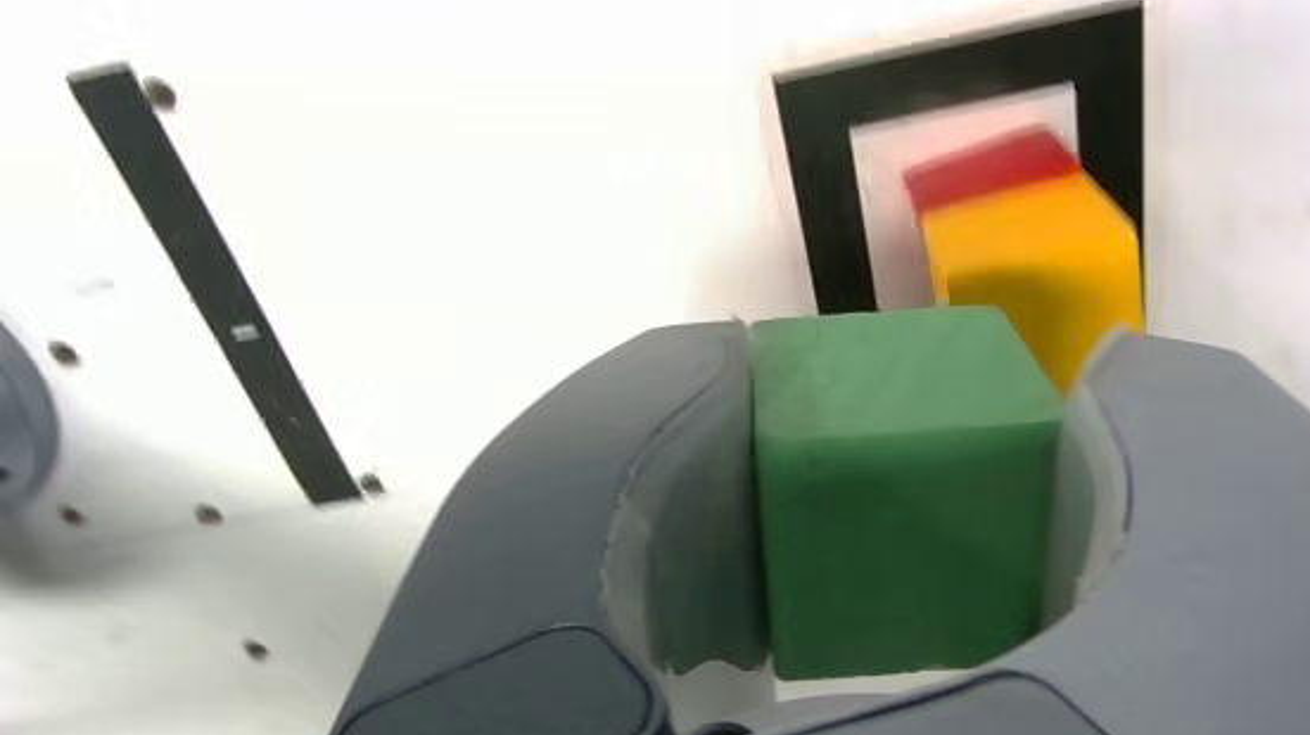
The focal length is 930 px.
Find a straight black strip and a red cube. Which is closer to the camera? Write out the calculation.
Straight black strip: pixel (210, 278), depth ≈ 28.1 cm
Red cube: pixel (983, 167), depth ≈ 24.3 cm
Comparison: 24.3 < 28.1
Closer to the camera: red cube
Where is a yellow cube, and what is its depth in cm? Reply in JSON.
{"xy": [1043, 259], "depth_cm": 18.4}
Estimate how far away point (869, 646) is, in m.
0.12
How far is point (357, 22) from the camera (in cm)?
24.3
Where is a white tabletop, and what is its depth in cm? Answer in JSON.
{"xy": [525, 157], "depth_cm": 26.0}
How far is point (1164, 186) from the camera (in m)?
0.26
